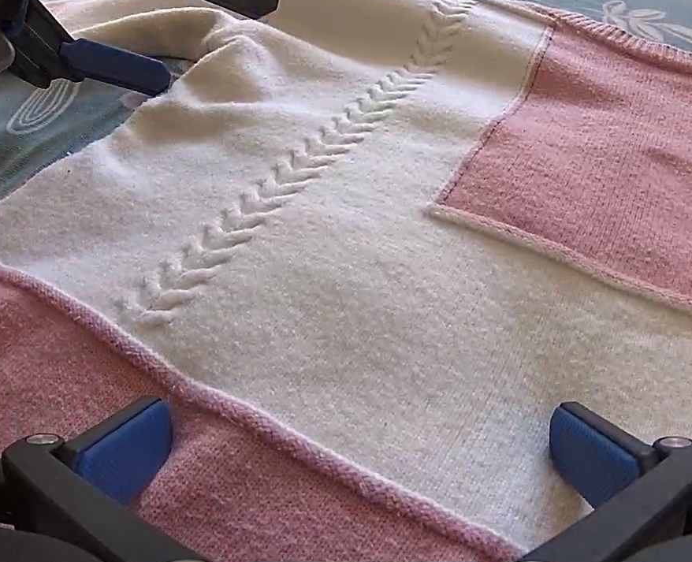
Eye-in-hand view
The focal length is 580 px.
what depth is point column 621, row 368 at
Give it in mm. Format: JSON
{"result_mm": 155}
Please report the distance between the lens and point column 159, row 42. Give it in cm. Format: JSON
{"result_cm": 31.2}
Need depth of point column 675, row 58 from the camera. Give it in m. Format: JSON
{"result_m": 0.284}
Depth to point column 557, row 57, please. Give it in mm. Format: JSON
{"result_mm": 285}
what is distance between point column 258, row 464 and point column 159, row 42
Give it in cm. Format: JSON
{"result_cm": 26.7}
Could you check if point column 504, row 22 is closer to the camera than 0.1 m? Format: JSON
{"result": false}
